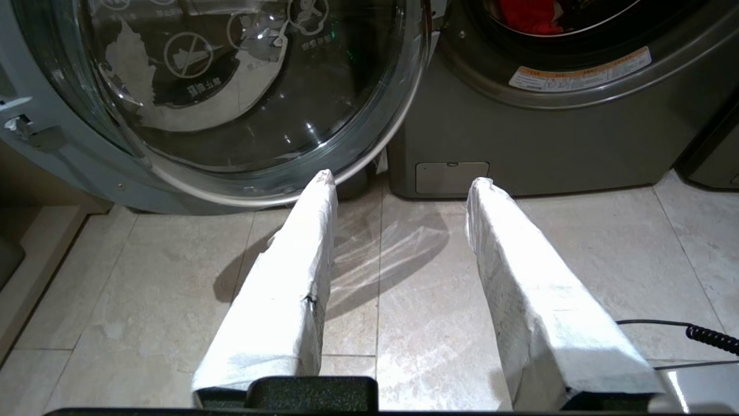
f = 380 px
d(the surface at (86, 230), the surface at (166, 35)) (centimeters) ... 85.5
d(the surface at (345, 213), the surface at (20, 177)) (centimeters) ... 80.2
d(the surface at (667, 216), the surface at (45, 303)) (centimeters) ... 147.3
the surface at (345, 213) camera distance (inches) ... 37.6
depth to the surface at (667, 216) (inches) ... 34.4
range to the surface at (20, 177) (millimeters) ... 930
